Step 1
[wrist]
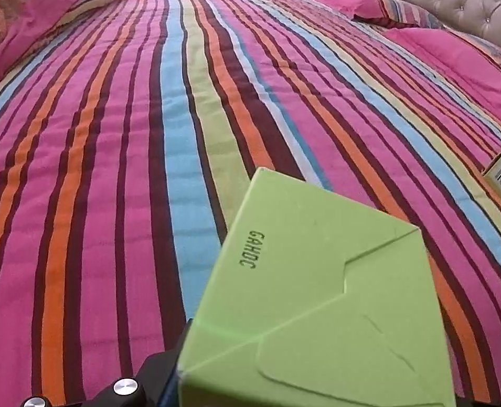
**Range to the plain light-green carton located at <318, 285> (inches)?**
2.1

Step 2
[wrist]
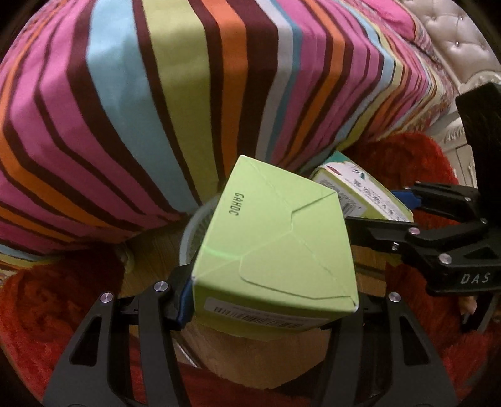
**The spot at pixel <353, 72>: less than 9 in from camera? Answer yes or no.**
Yes.

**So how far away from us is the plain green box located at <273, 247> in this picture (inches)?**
2.0

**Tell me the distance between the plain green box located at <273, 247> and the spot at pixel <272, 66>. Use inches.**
4.8

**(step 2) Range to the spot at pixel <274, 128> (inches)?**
7.3

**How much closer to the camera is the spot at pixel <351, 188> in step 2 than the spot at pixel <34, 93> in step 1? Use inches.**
10.7

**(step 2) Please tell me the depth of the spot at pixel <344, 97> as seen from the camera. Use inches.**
6.8

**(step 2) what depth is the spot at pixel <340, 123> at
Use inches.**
9.2

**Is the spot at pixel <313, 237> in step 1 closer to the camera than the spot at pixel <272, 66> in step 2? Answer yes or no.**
Yes.

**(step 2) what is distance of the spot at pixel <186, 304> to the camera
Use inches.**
2.6

